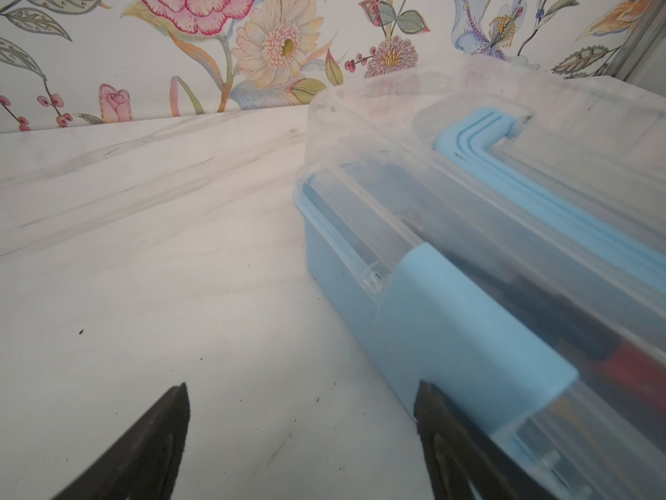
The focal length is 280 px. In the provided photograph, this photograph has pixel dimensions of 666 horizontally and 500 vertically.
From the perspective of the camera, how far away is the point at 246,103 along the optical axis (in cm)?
45.7

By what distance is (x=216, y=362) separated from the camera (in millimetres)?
178

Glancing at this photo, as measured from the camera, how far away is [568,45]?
54.7cm

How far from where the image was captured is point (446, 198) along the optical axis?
11.3 cm

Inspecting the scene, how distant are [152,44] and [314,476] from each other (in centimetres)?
50.6

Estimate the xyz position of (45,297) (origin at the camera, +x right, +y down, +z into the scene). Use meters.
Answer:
(-0.224, 0.035, 0.196)

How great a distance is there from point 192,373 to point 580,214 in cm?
20.3

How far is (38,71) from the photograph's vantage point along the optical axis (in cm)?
34.7

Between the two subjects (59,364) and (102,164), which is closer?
(59,364)

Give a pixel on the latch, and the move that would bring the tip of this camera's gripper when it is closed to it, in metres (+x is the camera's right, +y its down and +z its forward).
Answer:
(470, 342), offset (0.048, -0.025, -0.013)

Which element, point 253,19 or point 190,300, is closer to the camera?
point 190,300

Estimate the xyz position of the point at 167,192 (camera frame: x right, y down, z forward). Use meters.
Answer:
(-0.180, -0.058, 0.284)

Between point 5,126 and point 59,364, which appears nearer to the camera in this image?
point 59,364

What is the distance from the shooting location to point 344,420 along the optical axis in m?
0.17

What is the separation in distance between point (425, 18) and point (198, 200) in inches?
17.29

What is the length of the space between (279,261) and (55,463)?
0.566 ft

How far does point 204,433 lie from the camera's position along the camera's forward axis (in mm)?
153

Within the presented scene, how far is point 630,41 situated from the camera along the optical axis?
568 millimetres
